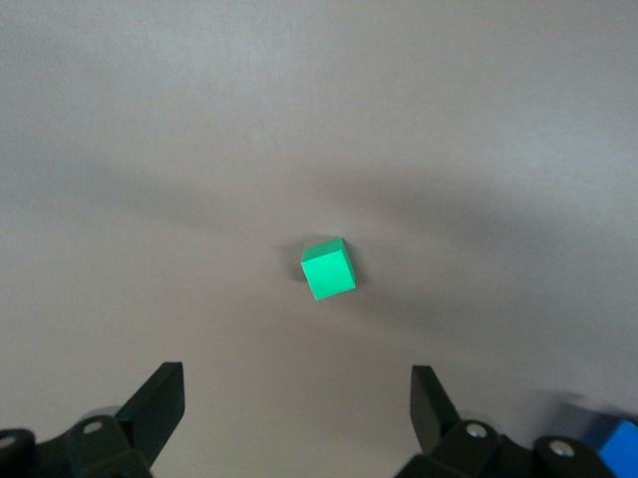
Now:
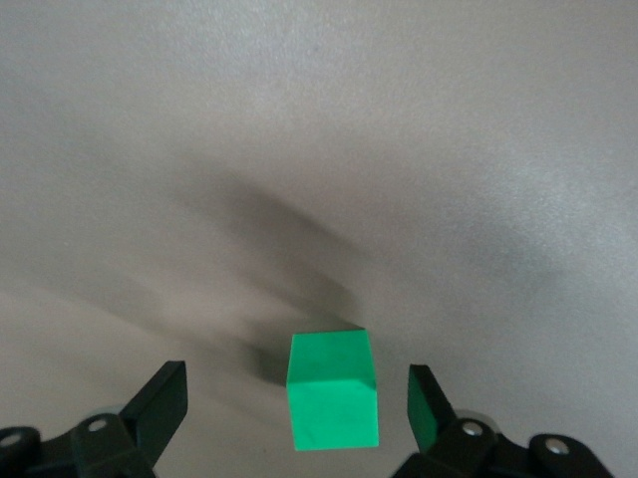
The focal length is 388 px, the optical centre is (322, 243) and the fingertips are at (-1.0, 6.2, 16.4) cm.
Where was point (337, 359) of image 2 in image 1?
[323, 251]
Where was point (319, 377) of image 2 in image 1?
[316, 256]
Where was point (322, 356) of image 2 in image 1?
[317, 249]
